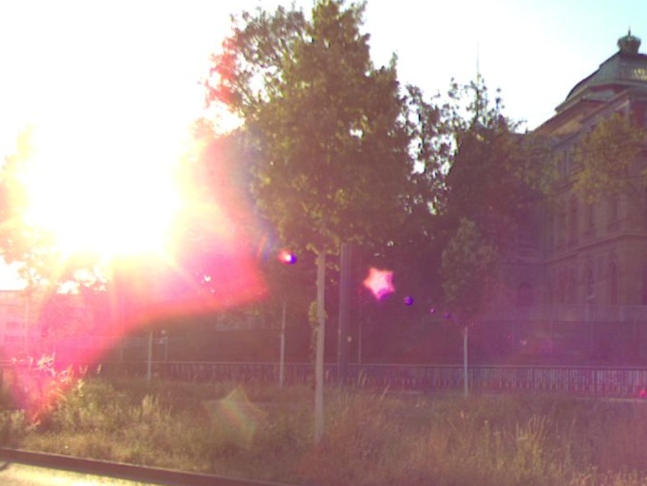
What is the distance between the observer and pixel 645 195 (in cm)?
5227

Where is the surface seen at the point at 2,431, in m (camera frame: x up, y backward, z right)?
(-3.21, -17.72, -5.48)

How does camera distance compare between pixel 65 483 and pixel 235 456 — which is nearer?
pixel 65 483

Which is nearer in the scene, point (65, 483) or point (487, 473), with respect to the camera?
point (487, 473)

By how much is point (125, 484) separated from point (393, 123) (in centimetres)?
588

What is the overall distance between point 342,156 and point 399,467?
4575 mm

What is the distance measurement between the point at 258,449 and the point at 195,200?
4937 cm

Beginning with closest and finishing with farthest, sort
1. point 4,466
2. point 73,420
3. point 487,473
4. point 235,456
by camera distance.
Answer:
point 487,473 < point 235,456 < point 4,466 < point 73,420

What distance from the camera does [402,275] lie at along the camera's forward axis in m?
49.2

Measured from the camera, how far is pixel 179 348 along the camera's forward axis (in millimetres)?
74322

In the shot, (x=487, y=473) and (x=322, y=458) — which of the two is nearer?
(x=487, y=473)

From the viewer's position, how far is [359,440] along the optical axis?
1413 centimetres

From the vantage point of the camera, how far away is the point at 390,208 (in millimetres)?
13865

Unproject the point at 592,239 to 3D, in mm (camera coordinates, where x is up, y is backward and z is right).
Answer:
(319, -69292, 19854)

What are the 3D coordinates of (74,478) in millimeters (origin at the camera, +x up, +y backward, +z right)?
(-2968, -12945, -3140)

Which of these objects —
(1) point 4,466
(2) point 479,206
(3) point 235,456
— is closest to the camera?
(3) point 235,456

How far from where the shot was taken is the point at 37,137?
2250cm

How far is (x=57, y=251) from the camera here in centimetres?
2220

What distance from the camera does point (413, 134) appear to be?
46.6ft

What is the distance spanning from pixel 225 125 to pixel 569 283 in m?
30.8

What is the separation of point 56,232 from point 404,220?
988 cm

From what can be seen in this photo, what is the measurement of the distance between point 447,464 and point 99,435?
767 centimetres

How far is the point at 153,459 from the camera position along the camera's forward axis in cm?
1377
